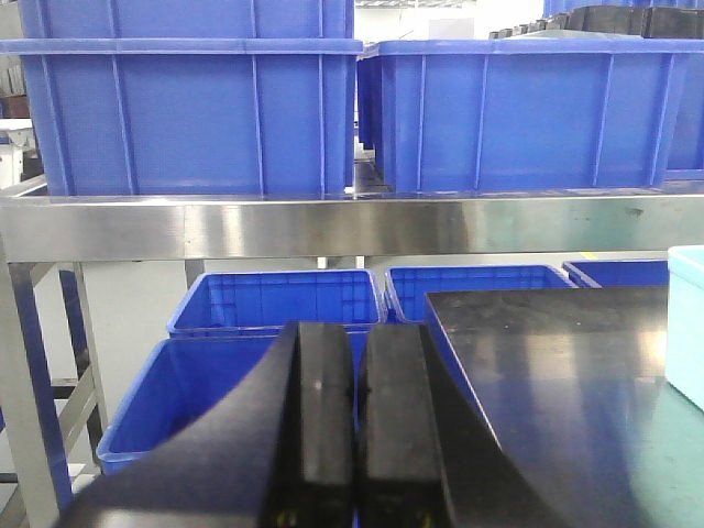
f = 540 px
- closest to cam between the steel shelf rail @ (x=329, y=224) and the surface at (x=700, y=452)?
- The surface at (x=700, y=452).
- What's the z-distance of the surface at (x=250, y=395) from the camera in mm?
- Roughly 89 mm.
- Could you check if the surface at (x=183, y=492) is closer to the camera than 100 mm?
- Yep.
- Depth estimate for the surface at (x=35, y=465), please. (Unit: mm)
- Roughly 611 mm.
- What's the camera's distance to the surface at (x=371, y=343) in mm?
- Roughly 108 mm.
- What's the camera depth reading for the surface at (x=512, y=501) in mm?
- Roughly 68 mm.
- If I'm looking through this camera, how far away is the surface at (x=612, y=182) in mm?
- Roughly 639 mm.
